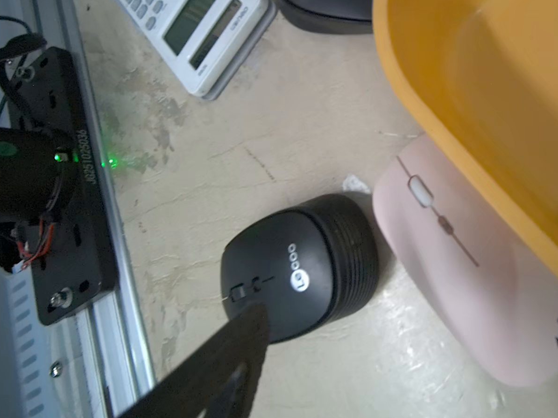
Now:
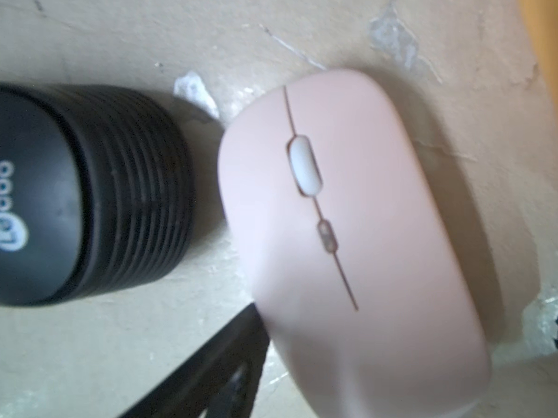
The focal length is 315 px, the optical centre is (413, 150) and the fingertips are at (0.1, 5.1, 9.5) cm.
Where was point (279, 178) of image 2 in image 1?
[408, 203]
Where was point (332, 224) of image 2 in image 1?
[446, 217]
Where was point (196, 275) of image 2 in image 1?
[387, 297]
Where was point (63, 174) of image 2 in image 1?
[316, 241]
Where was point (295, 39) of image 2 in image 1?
[395, 129]
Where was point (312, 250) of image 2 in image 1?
[440, 236]
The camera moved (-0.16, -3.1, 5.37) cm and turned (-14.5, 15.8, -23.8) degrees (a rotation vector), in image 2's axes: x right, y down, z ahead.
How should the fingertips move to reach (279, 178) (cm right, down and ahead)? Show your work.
Same point in image 1: (408, 203)
Lens distortion: small
Without the rotation = (408, 203) rotated by (14.5, -15.8, 23.8) degrees = (316, 100)
Shift in y = 100 - 178 = -78 px
Pixels from centre = 100 - 150 = -50 px
Depth = (focal length · move down - pixels from centre · move ahead) / shift = (315 · (-3.1) - (-50) · 5.37) / (-78) = (-976.5 - (-268.5)) / (-78) = -708 / (-78) = 9.1 cm
Right of the camera = (x - centre x) · depth / focal length = (279 - 413) · 9.1 / 315 = -3.9 cm
Down from the camera = (y - centre y) · depth / focal length = (178 - 150) · 9.1 / 315 = 0.8 cm
From the fingertips = (right, down, depth) - fingertips = (-3.9, 0.8, 9.1) - (0.1, 5.1, 9.5) = (-4.0, -4.3, -0.4) cm
Between the fingers? no
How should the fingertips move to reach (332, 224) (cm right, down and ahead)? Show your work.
Same point in image 1: (446, 217)
Lens distortion: small
Without the rotation = (446, 217) rotated by (14.5, -15.8, 23.8) degrees = (347, 128)
Shift in y = 128 - 224 = -96 px
Pixels from centre = 128 - 150 = -22 px
Depth = (focal length · move down - pixels from centre · move ahead) / shift = (315 · (-3.1) - (-22) · 5.37) / (-96) = (-976.5 - (-118.14)) / (-96) = -858.36 / (-96) = 8.9 cm
Right of the camera = (x - centre x) · depth / focal length = (332 - 413) · 8.9 / 315 = -2.3 cm
Down from the camera = (y - centre y) · depth / focal length = (224 - 150) · 8.9 / 315 = 2.1 cm
From the fingertips = (right, down, depth) - fingertips = (-2.3, 2.1, 8.9) - (0.1, 5.1, 9.5) = (-2.4, -3.0, -0.6) cm
Between the fingers? no
